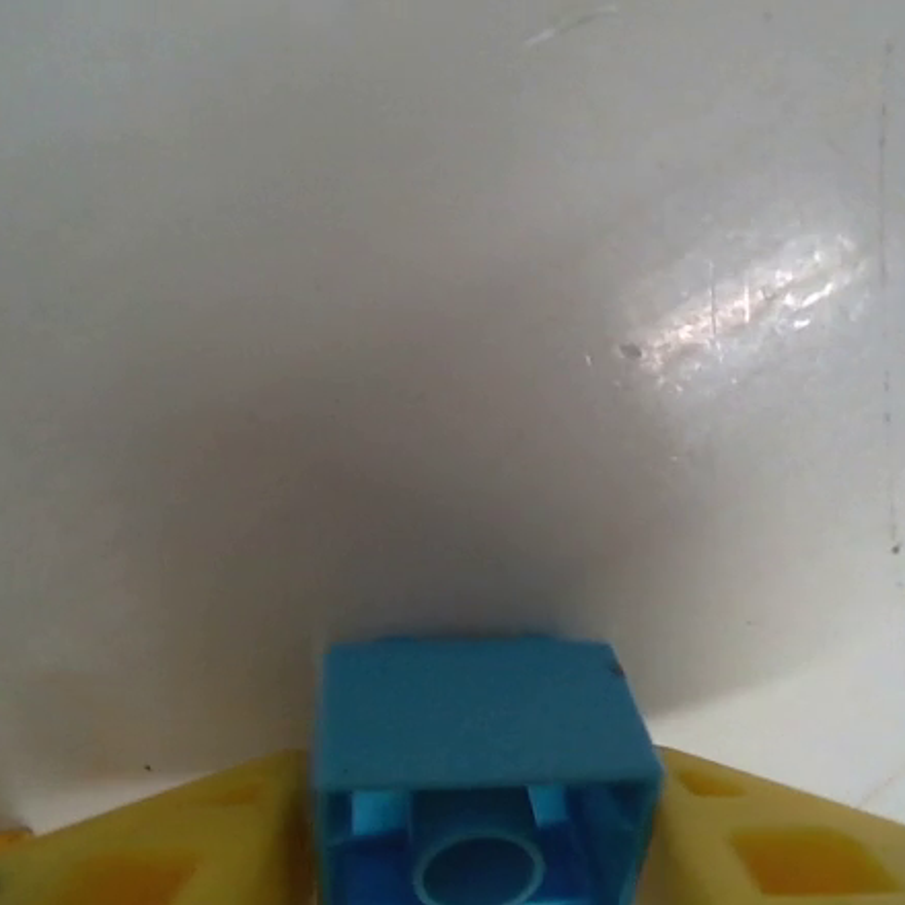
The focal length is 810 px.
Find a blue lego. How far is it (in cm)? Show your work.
Position in the image: (488, 768)
Edges: (315, 810), (653, 810)
Size in the image = 653 − 315 = 338 px
Actual size ≈ 3.2 cm
Depth = focal length × actual size / size in the image = 810 × 3.2 / 338 = 7.7 cm
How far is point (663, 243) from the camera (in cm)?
7.4
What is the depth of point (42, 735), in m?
0.093
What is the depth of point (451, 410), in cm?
8.0
